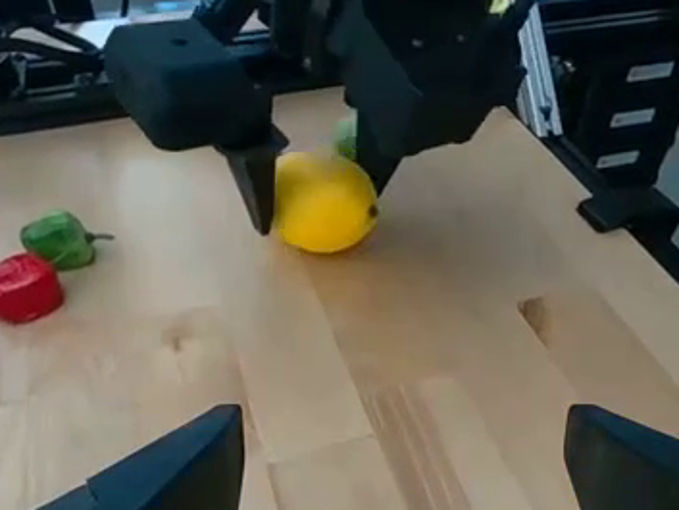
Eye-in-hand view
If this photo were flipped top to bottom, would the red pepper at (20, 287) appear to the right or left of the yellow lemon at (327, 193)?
left
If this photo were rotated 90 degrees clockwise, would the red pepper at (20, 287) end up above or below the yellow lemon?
above
